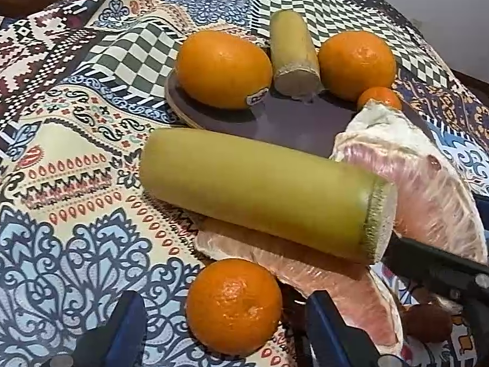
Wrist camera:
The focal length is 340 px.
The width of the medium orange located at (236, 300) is three centimetres.
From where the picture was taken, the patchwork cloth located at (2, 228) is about twelve centimetres away.
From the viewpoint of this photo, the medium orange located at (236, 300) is eleven centimetres away.
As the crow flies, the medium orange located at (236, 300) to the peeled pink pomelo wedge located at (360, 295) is five centimetres.
